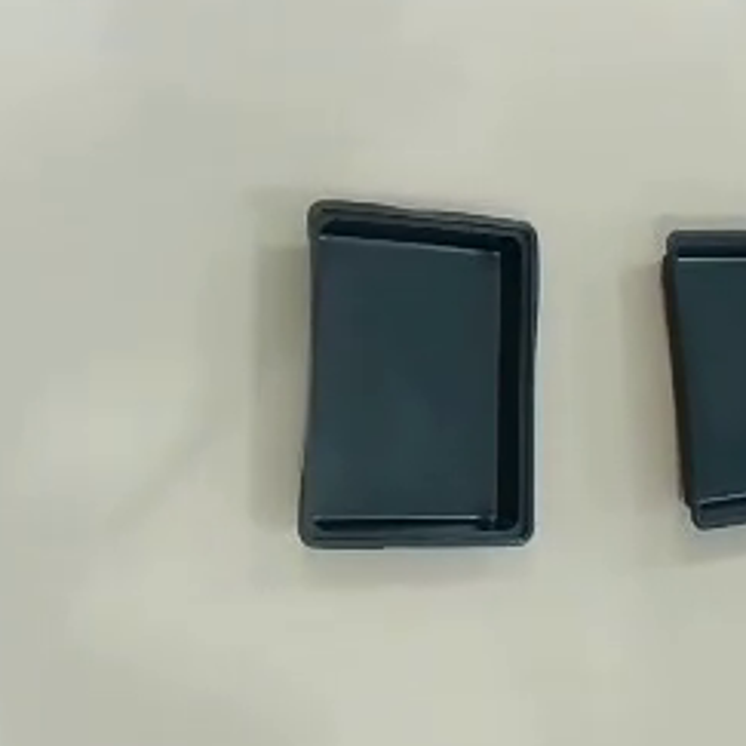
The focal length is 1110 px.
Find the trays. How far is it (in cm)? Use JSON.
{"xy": [422, 373], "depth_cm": 64.5}
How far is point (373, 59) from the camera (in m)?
0.629
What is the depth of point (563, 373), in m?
0.682
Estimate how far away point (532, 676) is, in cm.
67.8
